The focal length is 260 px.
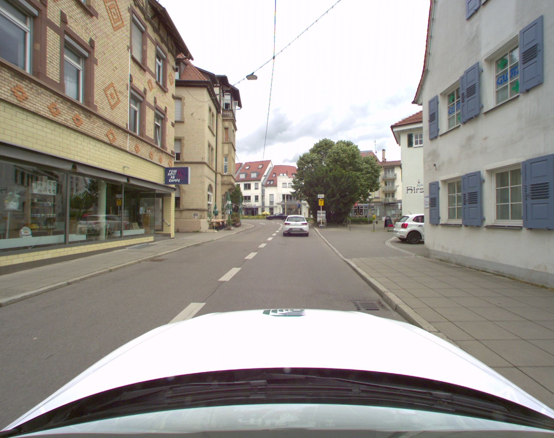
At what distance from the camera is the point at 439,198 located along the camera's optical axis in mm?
7902

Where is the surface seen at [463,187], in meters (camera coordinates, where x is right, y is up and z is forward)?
(4.98, 0.84, 6.77)

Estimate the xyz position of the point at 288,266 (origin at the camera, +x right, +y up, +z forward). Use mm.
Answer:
(356, -1378, 7669)

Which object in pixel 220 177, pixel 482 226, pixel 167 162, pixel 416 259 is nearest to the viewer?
pixel 482 226

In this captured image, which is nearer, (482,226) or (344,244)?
(482,226)

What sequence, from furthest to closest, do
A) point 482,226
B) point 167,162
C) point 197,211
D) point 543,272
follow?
1. point 197,211
2. point 167,162
3. point 482,226
4. point 543,272

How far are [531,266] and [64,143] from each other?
1203cm

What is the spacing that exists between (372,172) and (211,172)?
28236 millimetres

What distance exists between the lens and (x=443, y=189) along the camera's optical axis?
7.81m

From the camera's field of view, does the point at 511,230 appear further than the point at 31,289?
Yes

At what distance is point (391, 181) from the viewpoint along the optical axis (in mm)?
54972

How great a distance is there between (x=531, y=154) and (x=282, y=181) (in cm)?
5998

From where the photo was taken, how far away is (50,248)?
7233 mm

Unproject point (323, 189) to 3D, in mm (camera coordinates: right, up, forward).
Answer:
(4451, 2769, 24443)

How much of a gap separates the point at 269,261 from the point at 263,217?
158ft

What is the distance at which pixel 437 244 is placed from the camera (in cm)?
804

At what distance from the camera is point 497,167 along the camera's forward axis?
5852 millimetres

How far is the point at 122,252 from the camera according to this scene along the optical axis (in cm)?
957

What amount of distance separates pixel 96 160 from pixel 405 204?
63.1 ft

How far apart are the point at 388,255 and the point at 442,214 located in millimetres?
2225

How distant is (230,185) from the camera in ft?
87.0

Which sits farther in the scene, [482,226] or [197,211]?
[197,211]

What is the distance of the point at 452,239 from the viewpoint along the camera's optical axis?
24.1 feet
